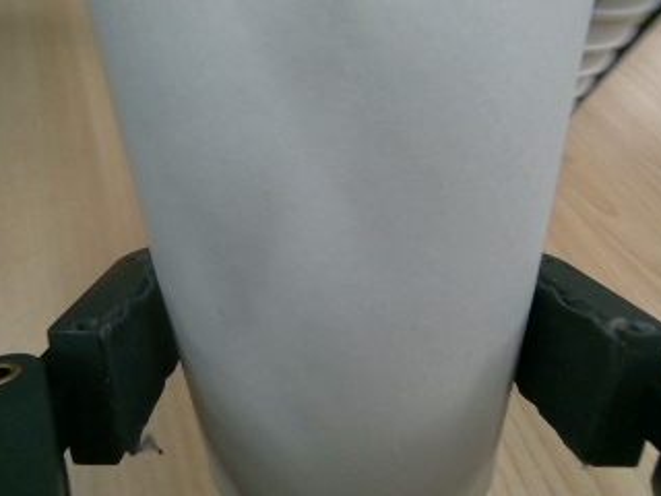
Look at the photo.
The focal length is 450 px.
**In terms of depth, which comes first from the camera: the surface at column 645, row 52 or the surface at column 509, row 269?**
surface at column 509, row 269

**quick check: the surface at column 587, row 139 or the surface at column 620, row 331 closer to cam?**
surface at column 620, row 331

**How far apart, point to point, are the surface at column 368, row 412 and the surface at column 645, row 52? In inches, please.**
17.3

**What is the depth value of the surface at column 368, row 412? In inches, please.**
2.6

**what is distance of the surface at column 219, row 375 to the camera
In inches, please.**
2.8

